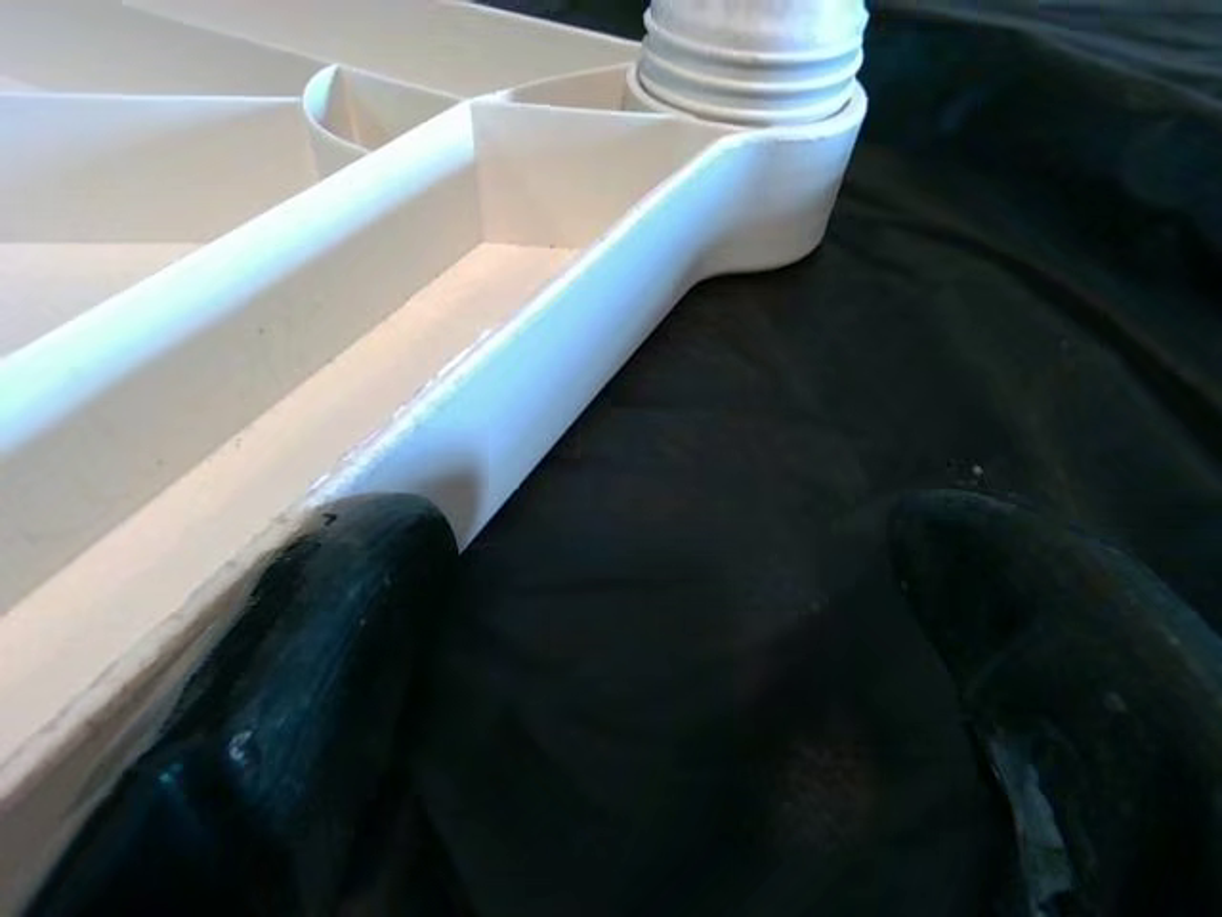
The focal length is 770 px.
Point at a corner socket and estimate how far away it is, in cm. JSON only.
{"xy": [755, 115], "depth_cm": 15.8}
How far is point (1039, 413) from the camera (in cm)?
14.7
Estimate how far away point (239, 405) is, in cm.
13.5
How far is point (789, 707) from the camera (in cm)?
10.1
